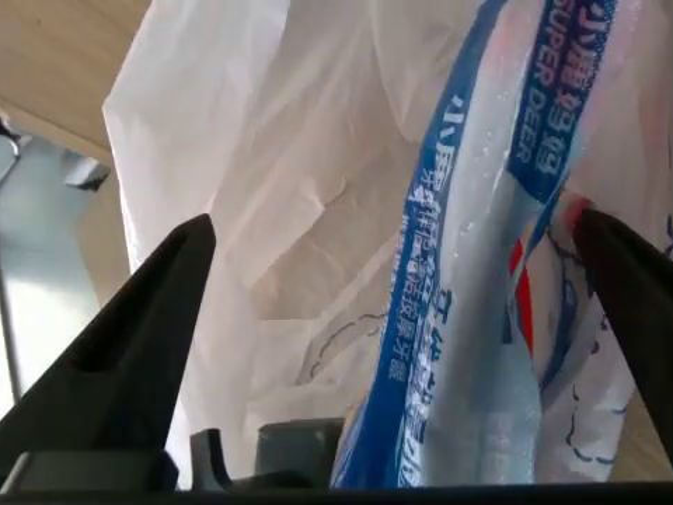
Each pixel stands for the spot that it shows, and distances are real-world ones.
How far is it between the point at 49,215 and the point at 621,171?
256.5 cm

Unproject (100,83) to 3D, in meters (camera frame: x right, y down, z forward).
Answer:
(-0.226, -0.163, 0.447)

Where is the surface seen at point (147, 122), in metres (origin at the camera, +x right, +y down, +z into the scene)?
(-0.069, -0.048, 0.171)

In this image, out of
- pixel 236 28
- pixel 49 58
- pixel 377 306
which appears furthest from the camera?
pixel 49 58

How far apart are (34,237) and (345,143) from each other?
2450 mm

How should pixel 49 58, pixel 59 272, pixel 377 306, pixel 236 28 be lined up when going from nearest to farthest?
1. pixel 236 28
2. pixel 377 306
3. pixel 49 58
4. pixel 59 272

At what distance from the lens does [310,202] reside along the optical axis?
29.7 centimetres

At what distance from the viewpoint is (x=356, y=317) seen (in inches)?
10.49

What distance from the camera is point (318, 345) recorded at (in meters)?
0.275

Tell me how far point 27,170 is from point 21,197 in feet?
0.569

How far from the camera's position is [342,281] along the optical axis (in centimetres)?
27.9

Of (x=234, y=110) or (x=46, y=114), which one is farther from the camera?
(x=46, y=114)

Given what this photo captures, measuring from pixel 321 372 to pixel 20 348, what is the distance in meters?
2.206

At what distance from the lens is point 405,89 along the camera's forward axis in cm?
24.6

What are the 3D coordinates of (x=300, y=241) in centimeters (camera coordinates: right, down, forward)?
(-2.3, -0.7, 30.3)

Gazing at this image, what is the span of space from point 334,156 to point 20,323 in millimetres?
2282

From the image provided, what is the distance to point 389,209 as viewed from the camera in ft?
0.891

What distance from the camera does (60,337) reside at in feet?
6.119

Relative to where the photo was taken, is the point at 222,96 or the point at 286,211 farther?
the point at 286,211

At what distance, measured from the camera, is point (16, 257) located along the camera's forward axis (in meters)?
2.282

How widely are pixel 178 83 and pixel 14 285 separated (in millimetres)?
2499

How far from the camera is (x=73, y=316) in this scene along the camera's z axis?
1864mm

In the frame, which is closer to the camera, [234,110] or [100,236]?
[234,110]
